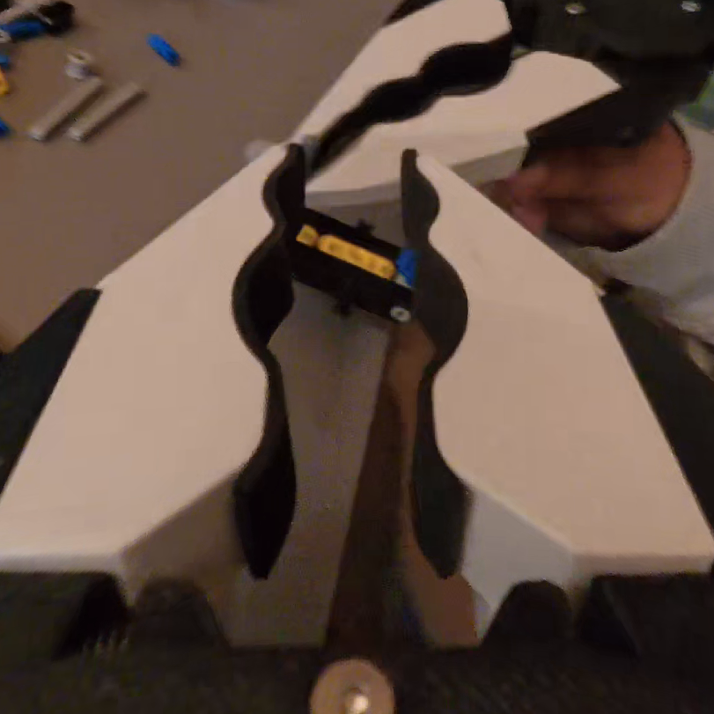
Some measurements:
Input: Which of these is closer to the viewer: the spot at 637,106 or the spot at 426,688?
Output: The spot at 426,688
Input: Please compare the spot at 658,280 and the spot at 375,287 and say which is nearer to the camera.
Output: The spot at 375,287
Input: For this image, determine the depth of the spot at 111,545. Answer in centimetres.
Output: 6.9 cm
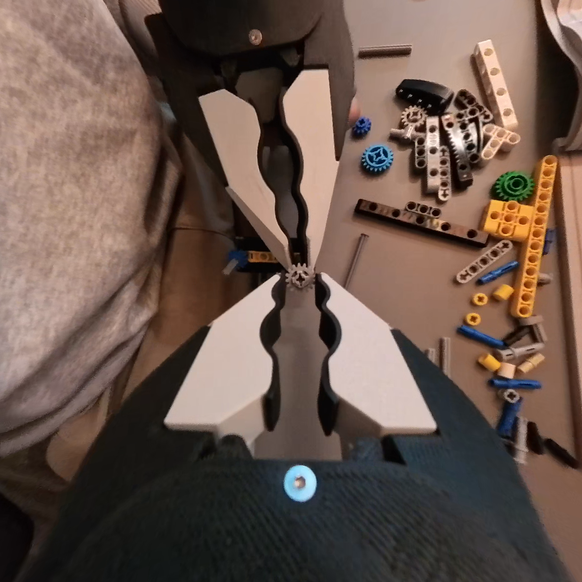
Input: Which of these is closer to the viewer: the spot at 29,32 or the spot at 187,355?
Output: The spot at 187,355
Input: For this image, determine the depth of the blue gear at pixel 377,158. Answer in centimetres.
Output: 19.2 cm
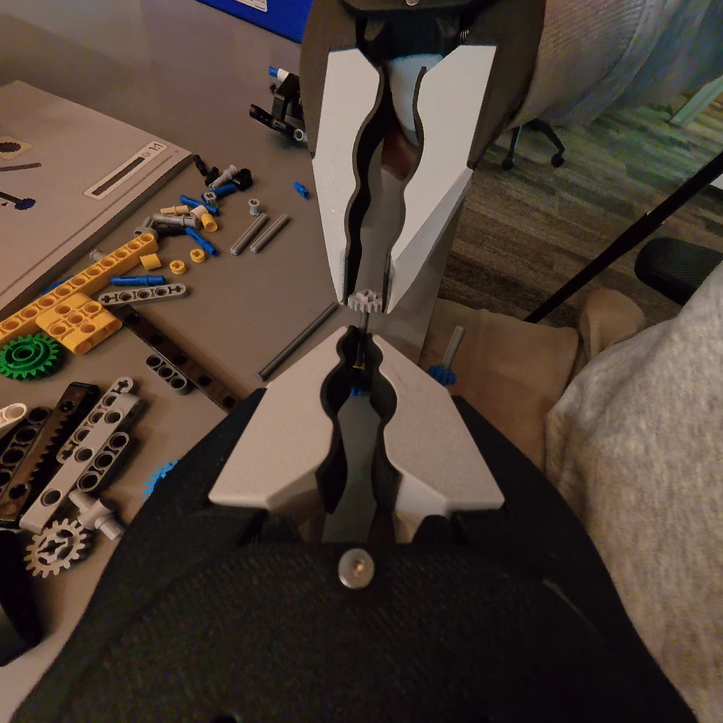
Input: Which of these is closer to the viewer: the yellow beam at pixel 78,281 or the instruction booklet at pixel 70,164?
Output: The yellow beam
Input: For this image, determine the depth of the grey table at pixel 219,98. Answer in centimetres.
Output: 25.5 cm
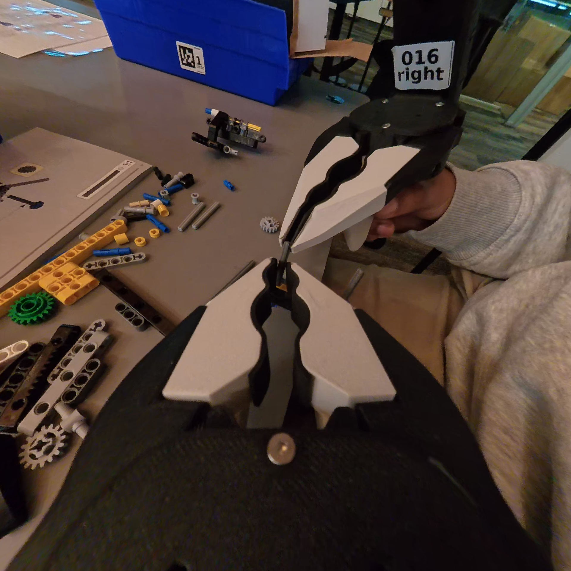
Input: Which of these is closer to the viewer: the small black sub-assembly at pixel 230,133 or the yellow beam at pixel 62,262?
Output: The yellow beam
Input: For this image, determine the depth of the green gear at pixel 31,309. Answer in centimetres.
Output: 14.3 cm
